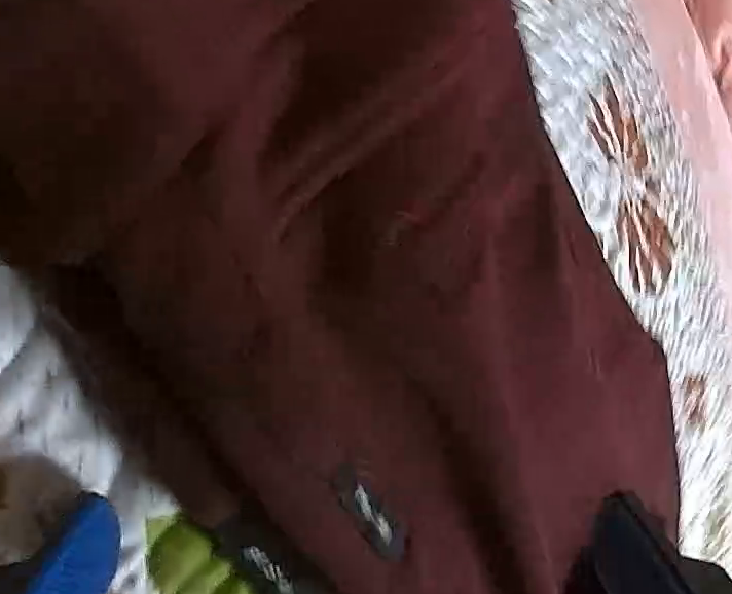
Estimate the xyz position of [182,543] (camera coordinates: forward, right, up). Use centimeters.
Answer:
(11.4, -3.6, -4.8)

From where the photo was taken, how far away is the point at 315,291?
0.139 meters

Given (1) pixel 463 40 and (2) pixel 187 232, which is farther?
(1) pixel 463 40

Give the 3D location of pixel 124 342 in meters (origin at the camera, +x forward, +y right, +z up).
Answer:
(0.113, -0.045, -0.008)

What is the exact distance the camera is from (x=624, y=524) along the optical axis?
0.316ft

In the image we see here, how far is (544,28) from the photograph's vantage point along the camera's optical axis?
31.3 cm

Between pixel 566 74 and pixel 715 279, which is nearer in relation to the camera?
pixel 566 74

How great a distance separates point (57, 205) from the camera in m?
0.099

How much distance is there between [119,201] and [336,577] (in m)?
0.088

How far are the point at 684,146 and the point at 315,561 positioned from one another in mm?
651

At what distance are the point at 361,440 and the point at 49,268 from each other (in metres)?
0.074

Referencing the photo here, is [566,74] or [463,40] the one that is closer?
[463,40]

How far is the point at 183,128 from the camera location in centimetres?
11.0

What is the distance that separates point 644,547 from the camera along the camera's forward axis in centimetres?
8.8

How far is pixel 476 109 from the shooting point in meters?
0.178

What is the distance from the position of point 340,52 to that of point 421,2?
0.128 ft

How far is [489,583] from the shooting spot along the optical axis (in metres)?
0.161

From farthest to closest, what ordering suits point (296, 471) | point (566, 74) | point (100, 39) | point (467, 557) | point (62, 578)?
point (566, 74) > point (467, 557) > point (296, 471) > point (100, 39) > point (62, 578)

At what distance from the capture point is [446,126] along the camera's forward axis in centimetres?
16.5

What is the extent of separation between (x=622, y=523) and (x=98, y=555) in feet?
0.292

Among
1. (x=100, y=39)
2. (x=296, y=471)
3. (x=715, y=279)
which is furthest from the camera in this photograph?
(x=715, y=279)

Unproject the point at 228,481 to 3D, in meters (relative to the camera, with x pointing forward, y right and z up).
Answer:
(0.120, -0.027, -0.037)

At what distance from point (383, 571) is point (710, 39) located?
4.036 feet
